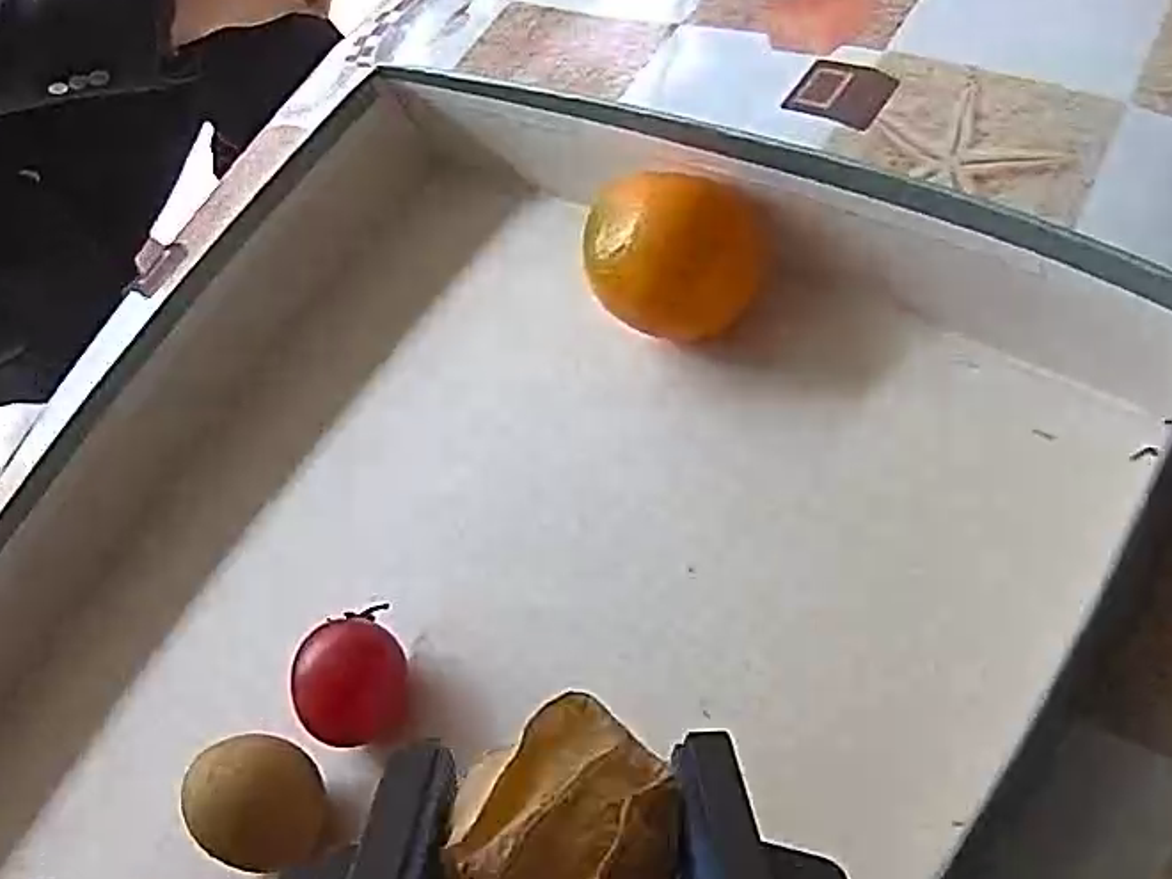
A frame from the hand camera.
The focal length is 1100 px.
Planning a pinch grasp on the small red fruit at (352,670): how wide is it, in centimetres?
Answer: 2.2
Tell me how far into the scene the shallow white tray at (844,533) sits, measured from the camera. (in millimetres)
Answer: 185
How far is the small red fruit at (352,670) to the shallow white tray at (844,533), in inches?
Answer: 3.5
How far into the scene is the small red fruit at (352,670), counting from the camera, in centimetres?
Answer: 18.9
